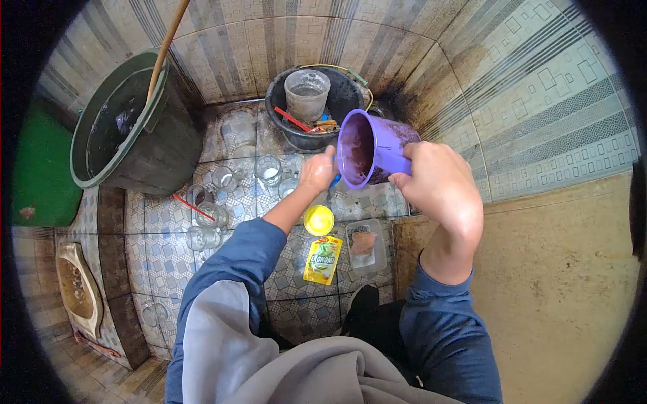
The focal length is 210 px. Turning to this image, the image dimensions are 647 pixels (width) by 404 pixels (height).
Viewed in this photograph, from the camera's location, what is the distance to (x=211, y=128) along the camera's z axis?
66.6 cm

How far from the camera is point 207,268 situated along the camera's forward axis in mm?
245

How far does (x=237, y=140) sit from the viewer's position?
68.2 centimetres

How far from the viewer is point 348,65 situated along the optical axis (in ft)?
1.89

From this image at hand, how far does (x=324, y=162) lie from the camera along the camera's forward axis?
1.455 feet

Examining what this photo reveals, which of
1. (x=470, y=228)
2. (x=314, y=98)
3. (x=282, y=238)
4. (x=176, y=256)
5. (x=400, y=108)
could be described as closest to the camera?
(x=470, y=228)

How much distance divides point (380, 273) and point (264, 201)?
481 millimetres

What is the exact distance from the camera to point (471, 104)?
1.260ft

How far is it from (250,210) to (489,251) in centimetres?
67.4

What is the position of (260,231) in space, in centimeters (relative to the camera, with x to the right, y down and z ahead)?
(-10.8, 3.6, 31.2)

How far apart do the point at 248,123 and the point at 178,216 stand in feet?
1.42

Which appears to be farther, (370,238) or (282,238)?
(370,238)

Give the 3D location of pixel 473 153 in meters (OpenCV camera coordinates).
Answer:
(0.362, -0.138, 0.413)

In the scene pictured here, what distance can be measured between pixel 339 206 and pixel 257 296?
48.5 cm

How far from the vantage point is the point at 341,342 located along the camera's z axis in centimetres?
14.8

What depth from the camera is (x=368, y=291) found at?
0.67 m

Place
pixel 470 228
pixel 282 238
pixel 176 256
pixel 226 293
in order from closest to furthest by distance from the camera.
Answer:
pixel 470 228 < pixel 226 293 < pixel 282 238 < pixel 176 256

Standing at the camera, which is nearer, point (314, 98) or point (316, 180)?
point (316, 180)

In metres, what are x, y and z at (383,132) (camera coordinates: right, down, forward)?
(0.084, -0.118, 0.296)

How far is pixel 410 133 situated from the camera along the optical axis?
1.057 ft

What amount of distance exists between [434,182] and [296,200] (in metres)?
0.28

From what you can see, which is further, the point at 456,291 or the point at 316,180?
the point at 316,180

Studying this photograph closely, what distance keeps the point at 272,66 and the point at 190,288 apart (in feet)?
2.15
